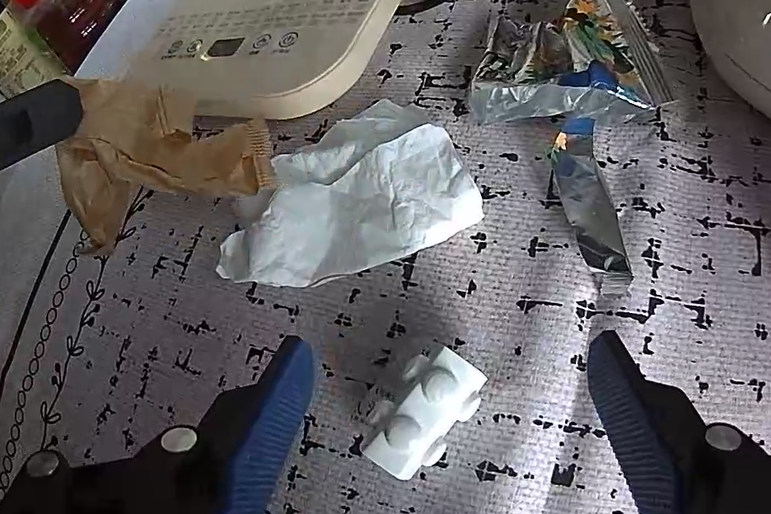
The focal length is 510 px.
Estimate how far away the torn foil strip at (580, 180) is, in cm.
18.5
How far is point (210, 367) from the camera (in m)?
0.18
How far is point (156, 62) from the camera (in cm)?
25.9
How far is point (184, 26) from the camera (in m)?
0.27
